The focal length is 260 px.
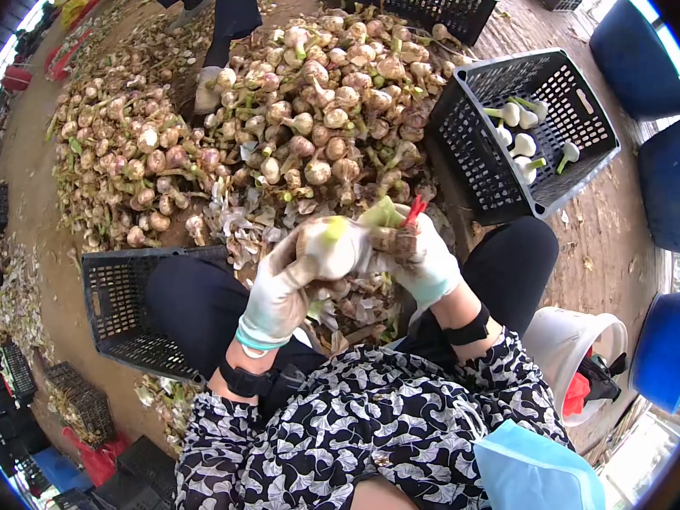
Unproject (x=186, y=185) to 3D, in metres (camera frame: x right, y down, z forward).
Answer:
(-0.457, -0.204, 0.662)

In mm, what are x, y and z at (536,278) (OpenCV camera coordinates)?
(292, 38, 308)

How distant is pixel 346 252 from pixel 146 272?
760mm

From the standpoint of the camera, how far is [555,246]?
0.301m

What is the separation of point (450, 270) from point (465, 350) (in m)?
0.112

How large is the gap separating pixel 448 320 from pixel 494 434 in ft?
0.558

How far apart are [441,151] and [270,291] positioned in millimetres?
516

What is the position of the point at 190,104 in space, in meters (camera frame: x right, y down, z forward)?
(-0.501, -0.504, 0.666)

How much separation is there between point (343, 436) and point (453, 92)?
0.534m

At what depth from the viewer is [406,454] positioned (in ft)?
0.558

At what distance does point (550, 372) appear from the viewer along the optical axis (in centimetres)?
35.8

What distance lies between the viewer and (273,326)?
0.861 feet

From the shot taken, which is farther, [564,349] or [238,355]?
[564,349]

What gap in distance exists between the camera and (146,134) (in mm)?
473

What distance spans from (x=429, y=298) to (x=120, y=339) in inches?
35.68

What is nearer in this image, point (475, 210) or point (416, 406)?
point (416, 406)

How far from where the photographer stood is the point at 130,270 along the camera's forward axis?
2.156ft

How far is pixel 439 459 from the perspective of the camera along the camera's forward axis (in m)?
0.156

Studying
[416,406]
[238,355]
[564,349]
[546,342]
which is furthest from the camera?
[546,342]

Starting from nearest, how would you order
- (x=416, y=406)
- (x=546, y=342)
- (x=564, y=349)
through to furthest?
(x=416, y=406), (x=564, y=349), (x=546, y=342)

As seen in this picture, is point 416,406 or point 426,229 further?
point 426,229

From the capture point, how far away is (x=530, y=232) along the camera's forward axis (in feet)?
1.035

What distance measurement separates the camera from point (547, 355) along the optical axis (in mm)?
390
